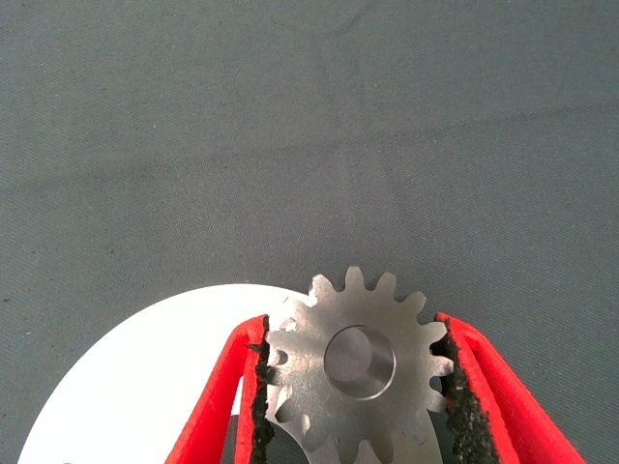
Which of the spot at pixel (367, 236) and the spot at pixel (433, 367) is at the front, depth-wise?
the spot at pixel (433, 367)
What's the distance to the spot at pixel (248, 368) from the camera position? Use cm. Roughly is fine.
approximately 8 cm
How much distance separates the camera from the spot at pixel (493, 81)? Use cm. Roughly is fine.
approximately 17 cm
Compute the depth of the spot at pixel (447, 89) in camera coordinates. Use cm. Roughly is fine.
approximately 17 cm
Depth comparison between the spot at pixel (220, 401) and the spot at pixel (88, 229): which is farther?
the spot at pixel (88, 229)
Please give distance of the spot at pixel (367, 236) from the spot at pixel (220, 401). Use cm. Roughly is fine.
approximately 9 cm
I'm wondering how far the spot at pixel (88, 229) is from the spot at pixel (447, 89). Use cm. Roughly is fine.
approximately 16 cm
